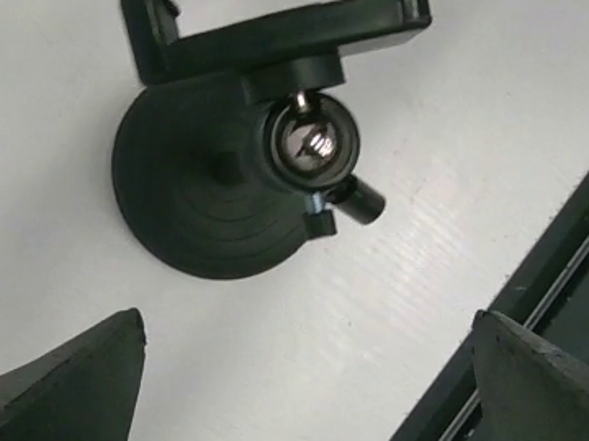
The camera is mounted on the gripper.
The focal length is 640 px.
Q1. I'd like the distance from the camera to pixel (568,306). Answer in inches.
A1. About 15.3 inches

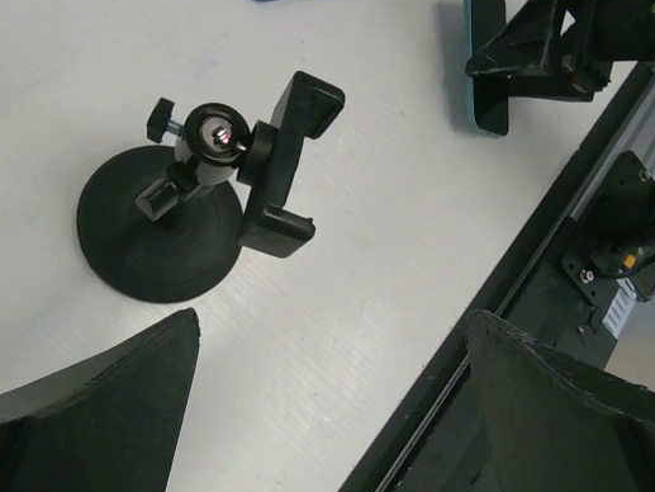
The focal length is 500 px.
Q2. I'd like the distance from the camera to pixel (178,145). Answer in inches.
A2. About 8.2 inches

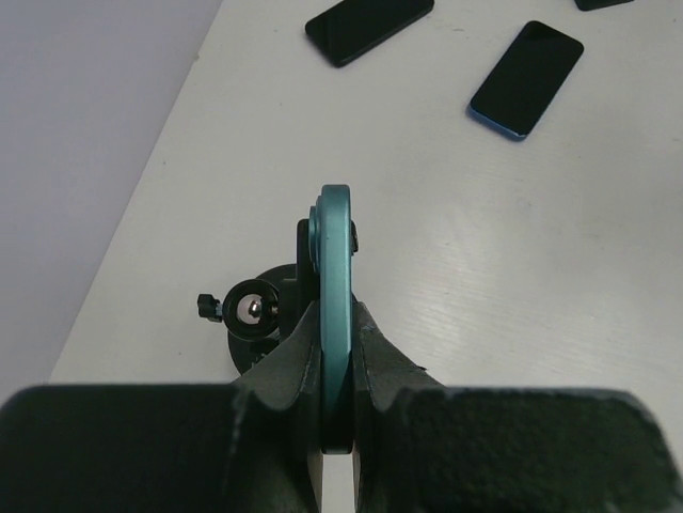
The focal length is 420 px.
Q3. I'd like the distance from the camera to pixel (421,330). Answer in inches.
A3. About 15.3 inches

